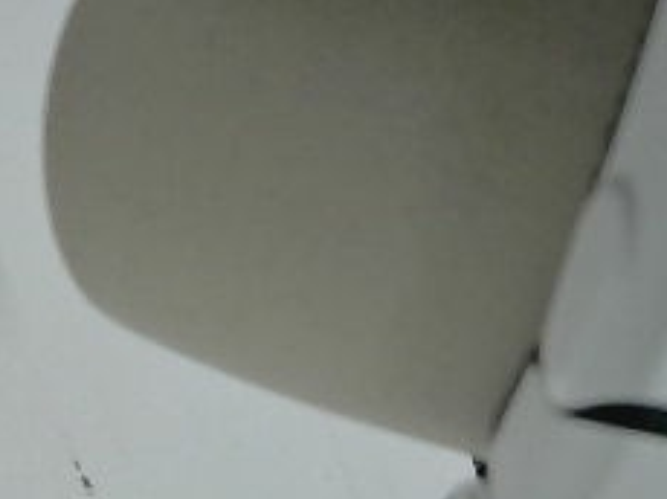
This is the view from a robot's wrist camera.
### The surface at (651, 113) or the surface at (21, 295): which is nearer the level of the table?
the surface at (21, 295)

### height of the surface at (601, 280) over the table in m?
0.168 metres

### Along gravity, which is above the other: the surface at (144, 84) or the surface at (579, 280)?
the surface at (579, 280)

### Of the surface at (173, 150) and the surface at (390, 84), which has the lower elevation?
the surface at (173, 150)

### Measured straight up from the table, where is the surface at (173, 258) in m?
0.123 metres

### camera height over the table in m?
0.180 metres

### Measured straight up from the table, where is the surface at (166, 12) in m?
0.126 metres

